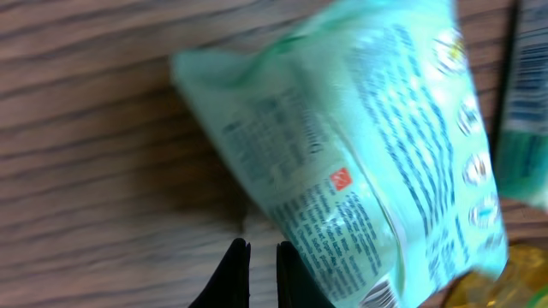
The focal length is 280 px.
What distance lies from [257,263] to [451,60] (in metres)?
0.101

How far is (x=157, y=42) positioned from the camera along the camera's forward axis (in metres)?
0.089

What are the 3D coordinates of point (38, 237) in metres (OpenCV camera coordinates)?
(-0.083, 0.030, 0.098)

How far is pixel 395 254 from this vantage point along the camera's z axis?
88mm

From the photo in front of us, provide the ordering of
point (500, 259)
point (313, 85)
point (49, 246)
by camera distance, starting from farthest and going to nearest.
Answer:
point (500, 259) > point (49, 246) > point (313, 85)

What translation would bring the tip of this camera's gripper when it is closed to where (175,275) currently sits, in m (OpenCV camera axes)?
(-0.038, 0.014, 0.014)

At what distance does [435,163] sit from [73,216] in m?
0.125

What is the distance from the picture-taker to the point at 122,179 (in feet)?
0.319

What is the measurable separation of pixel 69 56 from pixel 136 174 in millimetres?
43

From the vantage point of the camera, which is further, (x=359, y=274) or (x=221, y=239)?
(x=221, y=239)

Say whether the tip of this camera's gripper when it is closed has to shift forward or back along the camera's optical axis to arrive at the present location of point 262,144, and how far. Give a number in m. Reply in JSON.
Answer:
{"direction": "back", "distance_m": 0.017}

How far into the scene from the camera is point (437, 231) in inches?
3.74

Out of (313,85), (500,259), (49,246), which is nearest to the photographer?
(313,85)

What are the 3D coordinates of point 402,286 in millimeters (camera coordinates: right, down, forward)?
(45, 45, 94)

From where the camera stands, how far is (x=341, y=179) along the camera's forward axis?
7.9 centimetres

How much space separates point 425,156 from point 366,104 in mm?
27

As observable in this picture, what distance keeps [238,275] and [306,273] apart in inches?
0.67

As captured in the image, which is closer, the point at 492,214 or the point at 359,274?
the point at 359,274

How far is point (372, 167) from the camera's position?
0.081m

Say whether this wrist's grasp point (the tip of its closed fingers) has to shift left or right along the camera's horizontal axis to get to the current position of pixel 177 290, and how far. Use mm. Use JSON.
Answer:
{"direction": "left", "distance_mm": 37}

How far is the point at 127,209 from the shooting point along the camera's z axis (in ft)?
0.328

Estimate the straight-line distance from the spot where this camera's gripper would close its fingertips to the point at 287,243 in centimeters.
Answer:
1.0

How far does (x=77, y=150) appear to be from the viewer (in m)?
0.093

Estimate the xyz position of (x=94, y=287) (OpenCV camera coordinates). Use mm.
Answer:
(-68, 52, 105)

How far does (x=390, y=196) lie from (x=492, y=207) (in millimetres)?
53

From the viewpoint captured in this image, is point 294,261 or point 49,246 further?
point 49,246

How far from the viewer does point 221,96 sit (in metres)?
0.080
